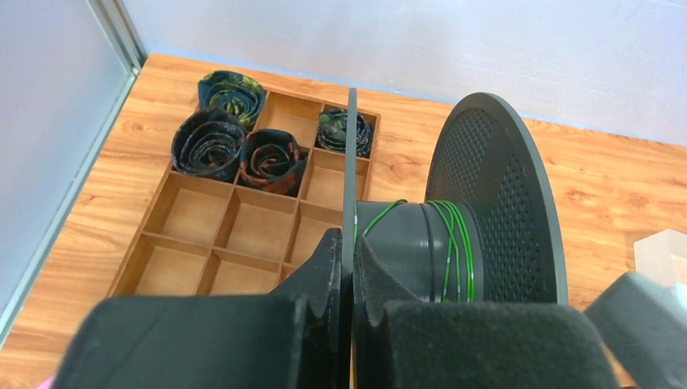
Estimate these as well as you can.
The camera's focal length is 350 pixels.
The front-to-back separation from the spot at pixel (125, 262) back to the spot at pixel (281, 63) is 206 mm.
The camera is separated from the spot at pixel (314, 165) by 527 mm.
The camera is separated from the spot at pixel (175, 143) by 429 mm.
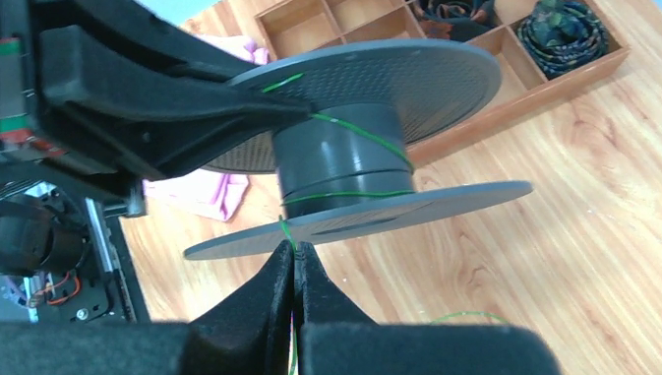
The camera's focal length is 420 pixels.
The front-to-back separation from the spot at pixel (351, 83) back to the spot at pixel (526, 106) is 272 mm.
The camera is separated from the spot at pixel (70, 301) by 526 mm.
The camera is separated from the spot at pixel (324, 93) by 206 mm.
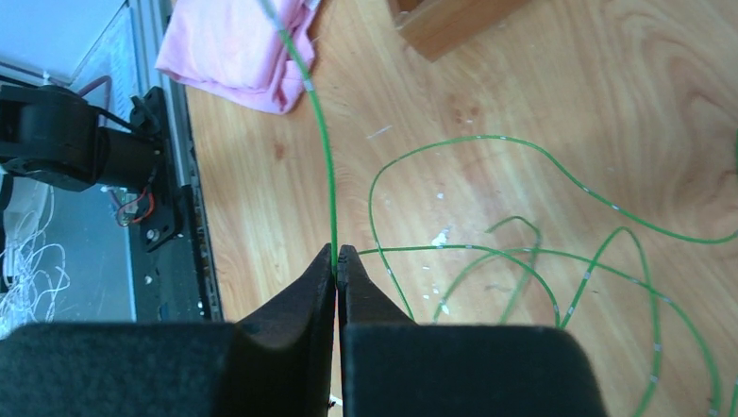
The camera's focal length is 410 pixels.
The front-to-back separation from the spot at pixel (600, 129) back to the spot at pixel (20, 26) is 368 mm.
The camera is separated from the spot at pixel (71, 225) by 597 mm.
The camera is separated from the spot at pixel (262, 100) by 361 mm.
